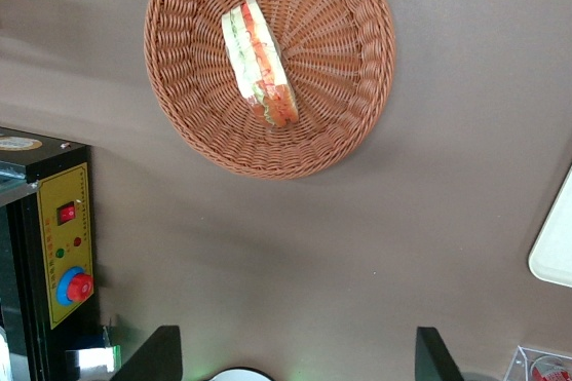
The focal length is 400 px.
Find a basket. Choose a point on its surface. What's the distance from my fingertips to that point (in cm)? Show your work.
Where the fingertips would meet: pixel (301, 332), depth ≈ 16.3 cm
Basket: pixel (322, 3), depth ≈ 47.4 cm
Forward = object depth − fingertip depth = 47.4 − 16.3 = 31.1 cm
Right of the fingertips ≈ 0.2 cm
Down from the fingertips ≈ -29.3 cm
Straight-line distance = √(forward² + right² + down²) = √(31.1² + 0.2² + (-29.3)²) = 42.7 cm
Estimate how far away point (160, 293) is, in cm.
66.9
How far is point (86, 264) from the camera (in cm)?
62.0
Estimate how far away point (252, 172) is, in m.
0.508
